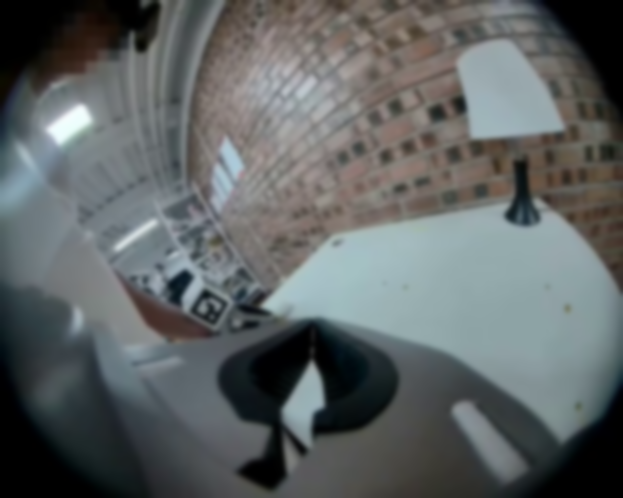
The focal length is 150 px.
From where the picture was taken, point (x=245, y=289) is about two thousand three hundred fourteen millimetres away.
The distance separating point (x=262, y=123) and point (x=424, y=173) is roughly seven hundred thirty-six millimetres.
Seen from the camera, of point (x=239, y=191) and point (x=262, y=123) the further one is point (x=239, y=191).
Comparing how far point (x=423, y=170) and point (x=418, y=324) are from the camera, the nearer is point (x=418, y=324).
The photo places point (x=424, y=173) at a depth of three hundred fifty-one millimetres.
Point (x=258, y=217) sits one thousand ninety millimetres from the camera.
